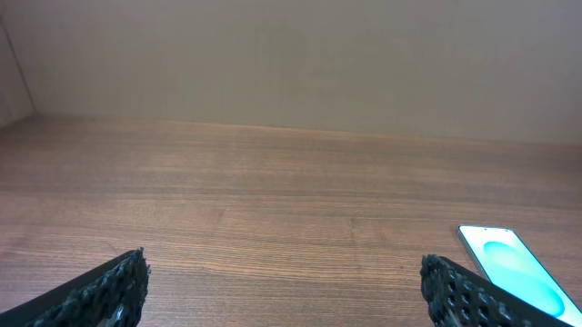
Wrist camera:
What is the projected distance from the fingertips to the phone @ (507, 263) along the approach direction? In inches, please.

6.7 inches

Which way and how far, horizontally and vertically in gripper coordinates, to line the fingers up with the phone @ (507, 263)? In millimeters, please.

right 239 millimeters, then down 168 millimeters

